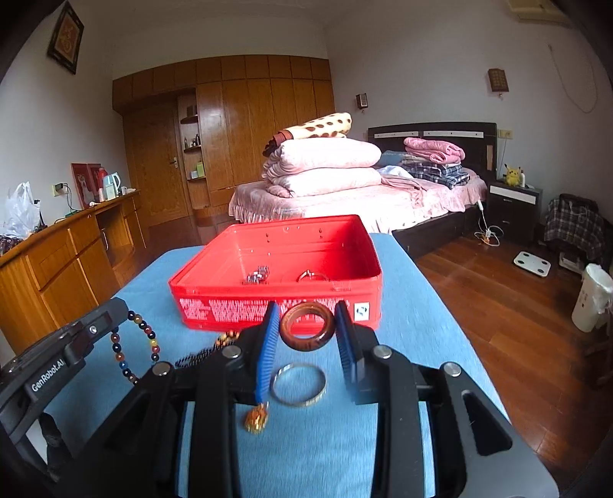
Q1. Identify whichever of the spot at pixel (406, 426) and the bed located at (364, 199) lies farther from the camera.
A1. the bed located at (364, 199)

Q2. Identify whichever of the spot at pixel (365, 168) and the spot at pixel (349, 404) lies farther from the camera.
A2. the spot at pixel (365, 168)

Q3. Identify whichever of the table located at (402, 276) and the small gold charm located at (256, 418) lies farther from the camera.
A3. the table

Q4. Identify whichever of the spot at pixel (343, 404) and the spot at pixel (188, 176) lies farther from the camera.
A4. the spot at pixel (188, 176)

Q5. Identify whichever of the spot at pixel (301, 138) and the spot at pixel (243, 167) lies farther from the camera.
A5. the spot at pixel (243, 167)

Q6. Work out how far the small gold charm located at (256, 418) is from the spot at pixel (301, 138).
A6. 1.252 m

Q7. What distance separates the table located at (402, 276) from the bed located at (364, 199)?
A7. 0.864 m

